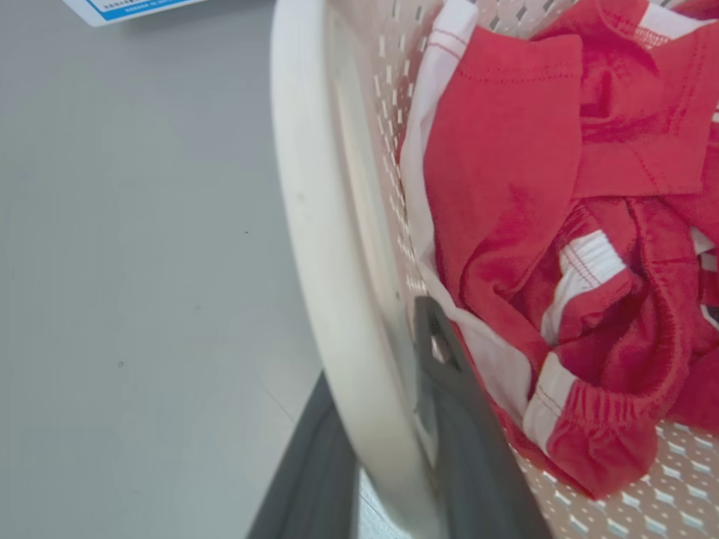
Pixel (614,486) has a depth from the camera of 5.6 in.
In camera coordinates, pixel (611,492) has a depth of 5.5 in.
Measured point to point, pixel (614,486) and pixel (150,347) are 8.6 in apart.
